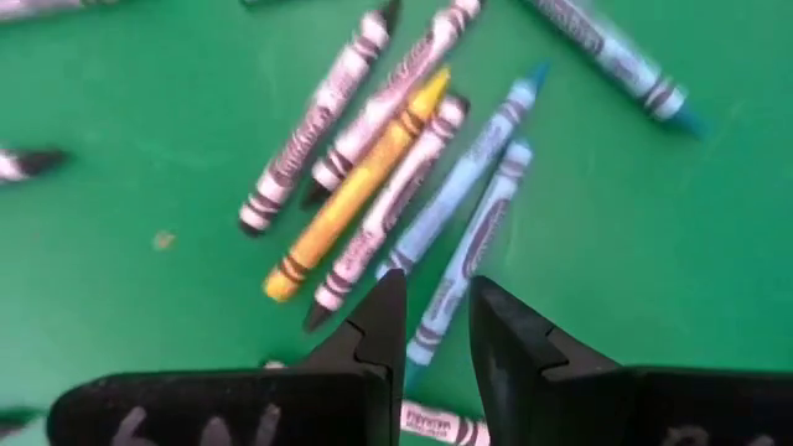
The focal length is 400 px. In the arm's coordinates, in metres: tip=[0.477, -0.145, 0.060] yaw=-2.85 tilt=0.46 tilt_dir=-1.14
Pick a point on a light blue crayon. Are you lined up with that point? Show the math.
Light blue crayon: at (477, 236)
Going straight down, the gripper lands at: (436, 288)
Offset right in the image ≈ 0.013 m
Offset up in the image ≈ 0.017 m
Image right, in the arm's axes = (cos(yaw), sin(yaw)) = (cos(-2.85), sin(-2.85)) = (-0.958, -0.287)
Image up, in the arm's axes = (-sin(yaw), cos(yaw)) = (0.287, -0.958)
Move = offset right × image right + offset up × image up = 0.013 × (-0.958, -0.287) + 0.017 × (0.287, -0.958) = (-0.008, -0.020) m
Target = tip + move = (0.477, -0.145) + (-0.008, -0.020) = (0.469, -0.165) m
Distance to move = √((-0.008)² + (-0.020)²) = 0.022 m
Lined up (within 0.02 m)? 0.022 ≥ 0.02, so no
